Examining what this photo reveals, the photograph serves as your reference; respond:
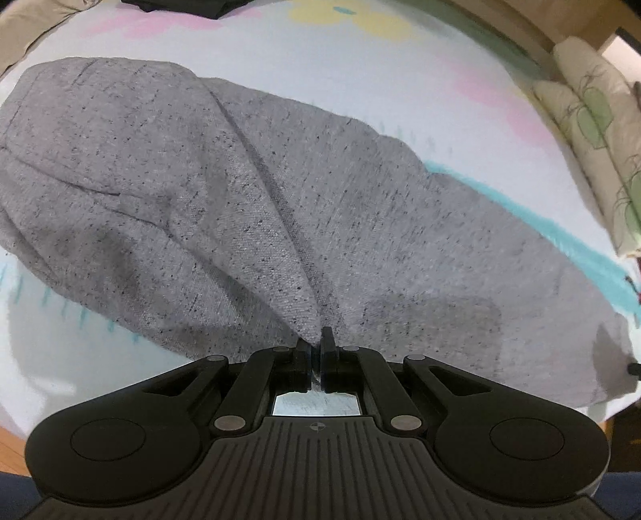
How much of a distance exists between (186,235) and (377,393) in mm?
136

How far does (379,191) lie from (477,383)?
15.4 cm

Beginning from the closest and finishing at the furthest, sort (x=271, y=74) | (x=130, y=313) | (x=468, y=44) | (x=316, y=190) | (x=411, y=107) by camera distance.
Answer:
(x=130, y=313) → (x=316, y=190) → (x=271, y=74) → (x=411, y=107) → (x=468, y=44)

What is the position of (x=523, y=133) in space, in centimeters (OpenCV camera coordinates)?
(35.1, -23.3, 39.0)

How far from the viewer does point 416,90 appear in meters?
0.31

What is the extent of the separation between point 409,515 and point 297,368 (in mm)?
71

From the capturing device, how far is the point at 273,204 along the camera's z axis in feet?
0.56

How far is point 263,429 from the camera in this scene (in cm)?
6.1

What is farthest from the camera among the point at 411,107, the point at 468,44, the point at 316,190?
the point at 468,44

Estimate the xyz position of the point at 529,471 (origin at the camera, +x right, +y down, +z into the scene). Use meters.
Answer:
(0.043, 0.042, 0.039)

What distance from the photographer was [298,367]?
0.10 metres

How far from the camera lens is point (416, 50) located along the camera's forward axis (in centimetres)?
38.3

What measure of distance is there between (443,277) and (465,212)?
0.06 metres

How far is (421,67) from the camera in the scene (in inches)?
13.80

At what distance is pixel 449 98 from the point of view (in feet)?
1.09

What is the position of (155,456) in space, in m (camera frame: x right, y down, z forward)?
(-0.035, 0.040, 0.047)

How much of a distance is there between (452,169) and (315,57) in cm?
19.3

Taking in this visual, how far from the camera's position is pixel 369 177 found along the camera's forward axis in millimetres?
203

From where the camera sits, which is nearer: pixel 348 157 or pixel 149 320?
pixel 149 320

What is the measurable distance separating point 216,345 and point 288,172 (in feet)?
0.38

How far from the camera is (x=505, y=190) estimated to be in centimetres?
28.4

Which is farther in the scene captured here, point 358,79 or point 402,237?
point 358,79

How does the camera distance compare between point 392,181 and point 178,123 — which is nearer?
point 178,123
